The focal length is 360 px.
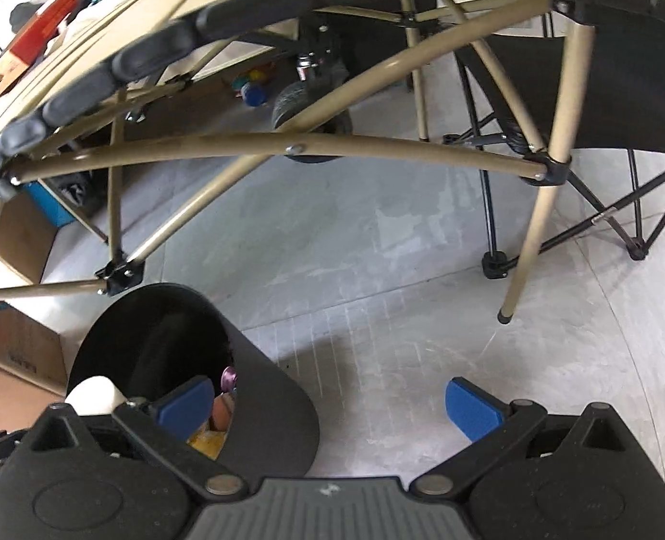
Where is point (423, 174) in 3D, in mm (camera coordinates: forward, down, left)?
(690, -194, -182)

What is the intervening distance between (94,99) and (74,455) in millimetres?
97

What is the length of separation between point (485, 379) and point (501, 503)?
47.5 centimetres

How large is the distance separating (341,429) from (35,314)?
3.106ft

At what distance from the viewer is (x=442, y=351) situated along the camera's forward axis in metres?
0.502

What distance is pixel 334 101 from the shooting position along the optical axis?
200mm

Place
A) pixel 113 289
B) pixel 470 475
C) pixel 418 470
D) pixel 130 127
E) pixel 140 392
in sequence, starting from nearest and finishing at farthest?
pixel 470 475 < pixel 113 289 < pixel 140 392 < pixel 418 470 < pixel 130 127

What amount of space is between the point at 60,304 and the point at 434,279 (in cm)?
92.9

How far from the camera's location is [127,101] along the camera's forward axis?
0.354 m

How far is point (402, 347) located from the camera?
20.47 inches

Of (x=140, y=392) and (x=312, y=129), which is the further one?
(x=140, y=392)

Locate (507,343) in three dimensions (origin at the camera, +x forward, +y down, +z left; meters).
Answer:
(0.482, 0.107, -0.262)

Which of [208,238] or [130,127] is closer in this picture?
[208,238]

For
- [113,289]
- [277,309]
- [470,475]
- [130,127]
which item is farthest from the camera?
[130,127]

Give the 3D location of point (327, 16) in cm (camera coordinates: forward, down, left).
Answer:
(52.5, -45.9, 0.8)

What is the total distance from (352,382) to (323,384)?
0.045 m

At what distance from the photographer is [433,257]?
587mm

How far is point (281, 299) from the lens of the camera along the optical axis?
24.07 inches

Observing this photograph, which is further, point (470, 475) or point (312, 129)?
point (312, 129)

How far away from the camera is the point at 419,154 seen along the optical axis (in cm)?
22.3

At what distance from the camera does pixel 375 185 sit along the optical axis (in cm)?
69.9

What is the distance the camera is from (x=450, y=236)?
0.601 m

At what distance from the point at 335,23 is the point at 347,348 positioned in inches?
22.81
